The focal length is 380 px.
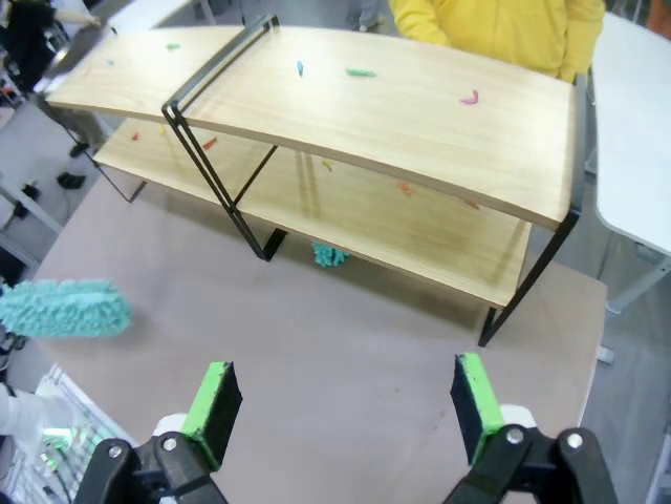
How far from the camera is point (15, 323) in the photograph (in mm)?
502

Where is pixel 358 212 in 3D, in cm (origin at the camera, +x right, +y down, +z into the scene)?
(3.0, -6.2, 50.2)

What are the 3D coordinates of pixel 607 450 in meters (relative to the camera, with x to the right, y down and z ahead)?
(1.028, 0.725, 1.028)

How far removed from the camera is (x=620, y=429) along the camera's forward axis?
1.050 metres

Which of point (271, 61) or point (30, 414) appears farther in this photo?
point (30, 414)

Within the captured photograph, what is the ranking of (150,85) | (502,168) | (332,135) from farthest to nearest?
(150,85) → (332,135) → (502,168)

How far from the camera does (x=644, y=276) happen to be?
780 millimetres

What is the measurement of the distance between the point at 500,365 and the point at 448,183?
0.367 m

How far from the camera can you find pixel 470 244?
0.455m

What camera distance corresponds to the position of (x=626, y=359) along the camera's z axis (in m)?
1.169

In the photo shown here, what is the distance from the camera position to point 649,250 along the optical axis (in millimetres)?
1363

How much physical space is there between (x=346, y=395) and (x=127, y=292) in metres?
0.485

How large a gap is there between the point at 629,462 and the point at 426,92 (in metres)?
1.549

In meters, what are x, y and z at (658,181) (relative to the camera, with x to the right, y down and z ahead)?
(0.757, -0.182, 0.637)

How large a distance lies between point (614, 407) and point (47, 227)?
3.240 m

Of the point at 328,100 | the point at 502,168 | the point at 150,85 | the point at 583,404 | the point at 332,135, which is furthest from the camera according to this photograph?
the point at 583,404

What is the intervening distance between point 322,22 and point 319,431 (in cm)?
287.6

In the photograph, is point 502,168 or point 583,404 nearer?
point 502,168

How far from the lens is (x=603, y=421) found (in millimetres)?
1085

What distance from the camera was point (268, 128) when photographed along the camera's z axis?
0.348 metres

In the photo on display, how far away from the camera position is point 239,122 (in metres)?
0.360

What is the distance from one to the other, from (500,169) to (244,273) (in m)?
0.497

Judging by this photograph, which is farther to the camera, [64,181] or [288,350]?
[64,181]
